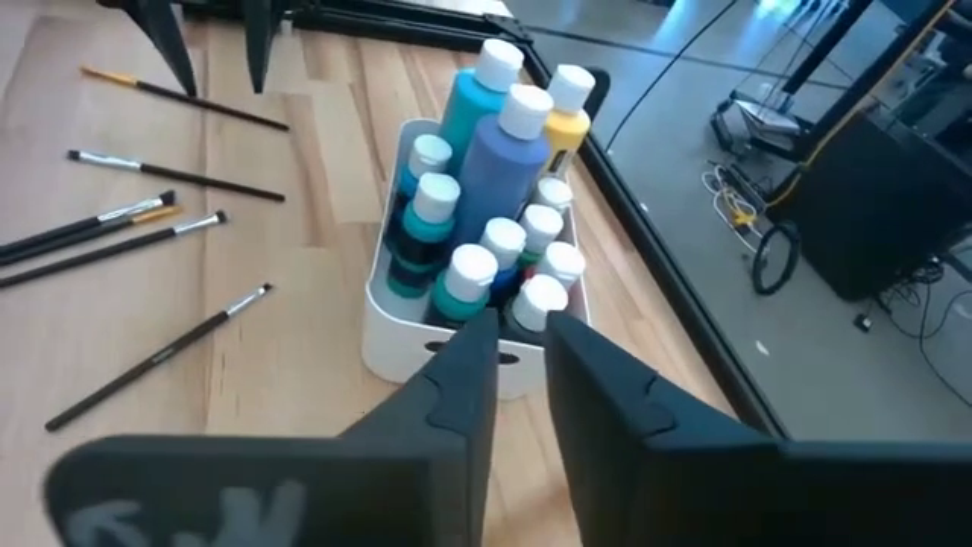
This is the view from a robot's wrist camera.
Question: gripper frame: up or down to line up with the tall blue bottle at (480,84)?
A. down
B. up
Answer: B.

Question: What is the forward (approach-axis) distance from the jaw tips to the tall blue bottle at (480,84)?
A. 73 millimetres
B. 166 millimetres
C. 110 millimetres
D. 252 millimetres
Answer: D.

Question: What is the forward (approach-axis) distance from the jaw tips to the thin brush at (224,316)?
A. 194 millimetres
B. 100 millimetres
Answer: A.

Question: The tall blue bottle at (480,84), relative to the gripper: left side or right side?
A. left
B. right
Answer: A.

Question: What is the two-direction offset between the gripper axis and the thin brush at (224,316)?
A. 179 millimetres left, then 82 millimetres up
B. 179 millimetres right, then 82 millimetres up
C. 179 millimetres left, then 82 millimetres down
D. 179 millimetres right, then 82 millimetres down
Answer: C.

